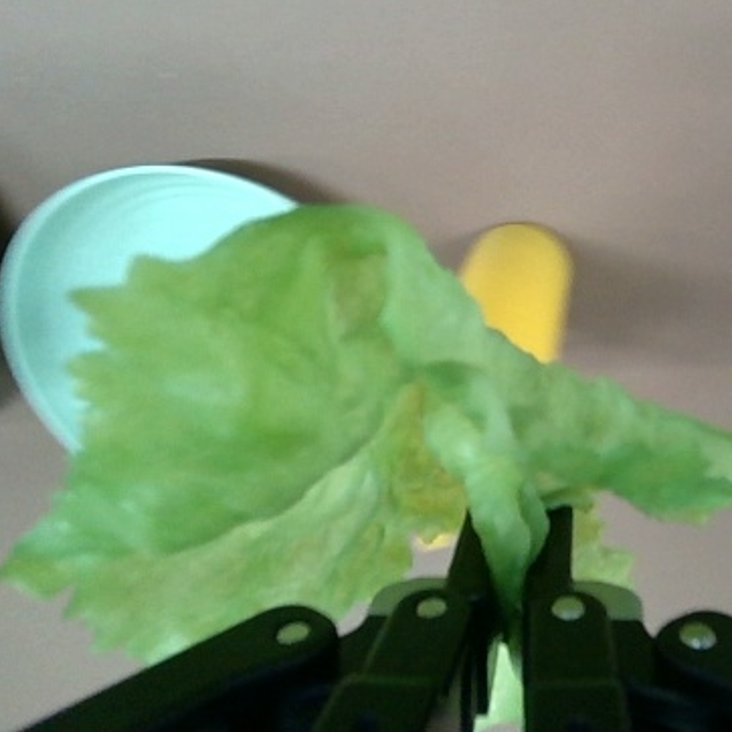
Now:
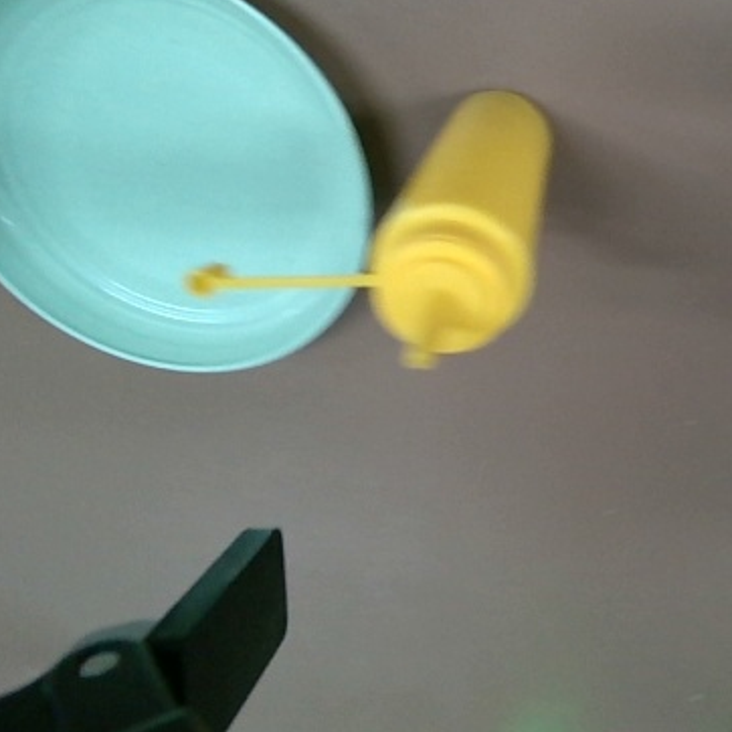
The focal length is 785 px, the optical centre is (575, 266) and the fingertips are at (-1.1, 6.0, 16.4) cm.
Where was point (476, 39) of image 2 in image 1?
[482, 179]
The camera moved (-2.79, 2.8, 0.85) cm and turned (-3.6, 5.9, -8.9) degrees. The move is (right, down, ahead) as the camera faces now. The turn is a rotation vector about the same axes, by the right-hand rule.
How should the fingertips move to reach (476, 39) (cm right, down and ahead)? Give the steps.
Match in image 1: (482, 179)
Lens distortion: small
With the camera's turn undone = (482, 179) rotated by (3.6, -5.9, 8.9) degrees = (417, 107)
Disparity in y = 107 - 39 = 68 px
Pixels from centre = 107 - 266 = -159 px
Depth = (focal length · move down - pixels from centre · move ahead) / disparity = (785 · 2.8 - (-159) · 0.85) / 68 = (2198 - (-135.15)) / 68 = 2333.15 / 68 = 34.3 cm
Right of the camera = (x - centre x) · depth / focal length = (476 - 575) · 34.3 / 785 = -4.3 cm
Down from the camera = (y - centre y) · depth / focal length = (39 - 266) · 34.3 / 785 = -9.9 cm
Offset = (right, down, depth) - fingertips = (-4.3, -9.9, 34.3) - (-1.1, 6.0, 16.4) = (-3.2, -15.9, 17.9) cm
Between the fingers? no
